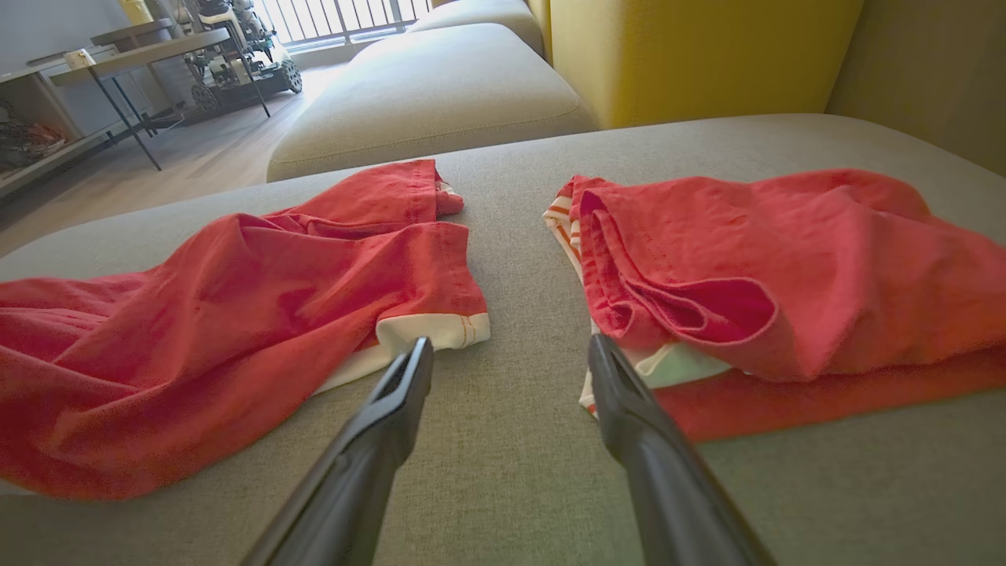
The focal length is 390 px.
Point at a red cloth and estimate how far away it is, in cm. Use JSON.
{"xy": [166, 358], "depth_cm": 17.3}
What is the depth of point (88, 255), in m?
0.352
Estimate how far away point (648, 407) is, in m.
0.082
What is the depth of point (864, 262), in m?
0.155
